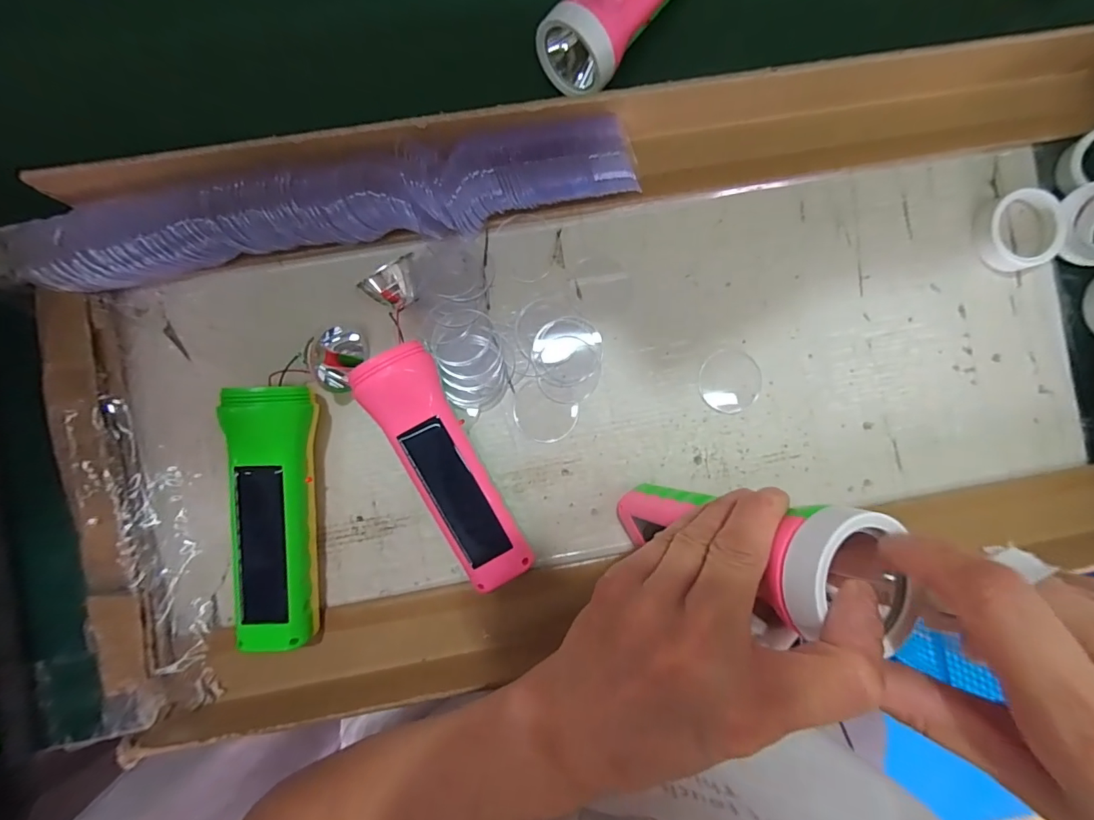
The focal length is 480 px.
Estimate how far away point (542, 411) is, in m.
0.321
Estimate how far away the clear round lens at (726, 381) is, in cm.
32.7
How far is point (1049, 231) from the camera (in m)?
0.322
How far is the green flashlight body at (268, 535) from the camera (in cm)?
29.2
